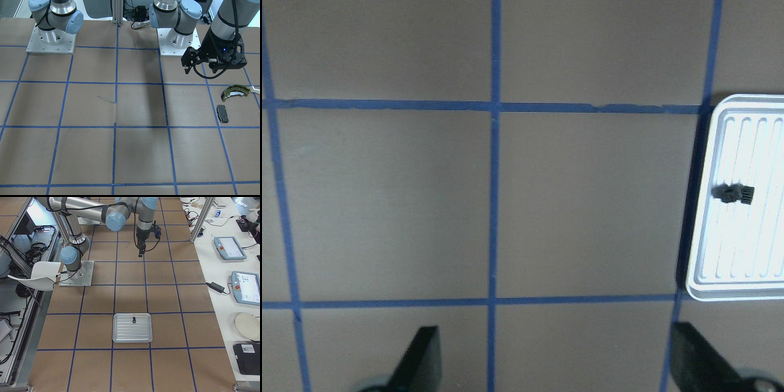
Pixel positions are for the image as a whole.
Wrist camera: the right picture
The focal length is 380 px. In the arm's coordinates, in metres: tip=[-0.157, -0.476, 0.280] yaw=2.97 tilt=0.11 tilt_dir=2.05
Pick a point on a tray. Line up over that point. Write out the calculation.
Tray: pixel (751, 264)
Going straight down, the gripper lands at: (518, 197)
Error right in the picture ≈ 0.299 m
Error up in the picture ≈ -0.101 m
Picture right, in the arm's axes = (cos(yaw), sin(yaw)) = (cos(2.97), sin(2.97)) = (-0.985, 0.171)
Picture up, in the arm's axes = (-sin(yaw), cos(yaw)) = (-0.171, -0.985)
Move = error right * picture right + error up * picture up = 0.299 * (-0.985, 0.171) + (-0.101) * (-0.171, -0.985) = (-0.277, 0.151) m
Target = tip + move = (-0.157, -0.476) + (-0.277, 0.151) = (-0.434, -0.325) m
Length of the move = sqrt((-0.277)^2 + 0.151^2) = 0.315 m
Lined up already (within 0.02 m)? 0.315 >= 0.02, so no
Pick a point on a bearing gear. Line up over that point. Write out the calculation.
Bearing gear: pixel (735, 193)
Going straight down, the gripper lands at: (518, 197)
Error right in the picture ≈ 0.255 m
Error up in the picture ≈ -0.001 m
Picture right, in the arm's axes = (cos(yaw), sin(yaw)) = (cos(2.97), sin(2.97)) = (-0.985, 0.171)
Picture up, in the arm's axes = (-sin(yaw), cos(yaw)) = (-0.171, -0.985)
Move = error right * picture right + error up * picture up = 0.255 * (-0.985, 0.171) + (-0.001) * (-0.171, -0.985) = (-0.251, 0.045) m
Target = tip + move = (-0.157, -0.476) + (-0.251, 0.045) = (-0.408, -0.431) m
Length of the move = sqrt((-0.251)^2 + 0.045^2) = 0.255 m
Lined up already (within 0.02 m)? 0.255 >= 0.02, so no
